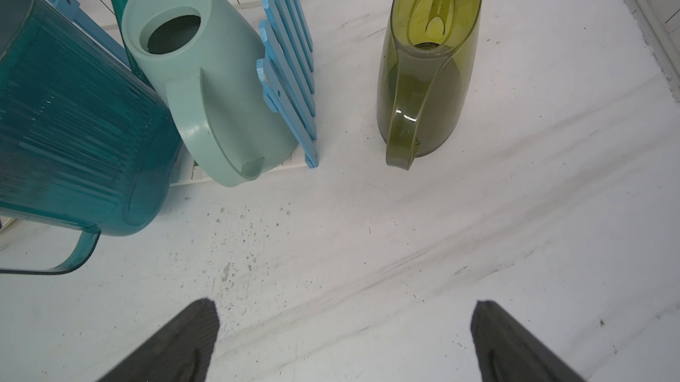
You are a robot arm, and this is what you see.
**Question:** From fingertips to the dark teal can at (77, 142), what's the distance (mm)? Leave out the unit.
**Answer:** 278

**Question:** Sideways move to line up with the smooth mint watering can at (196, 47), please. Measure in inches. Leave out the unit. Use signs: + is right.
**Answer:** -4.7

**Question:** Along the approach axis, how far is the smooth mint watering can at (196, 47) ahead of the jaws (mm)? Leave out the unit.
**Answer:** 160

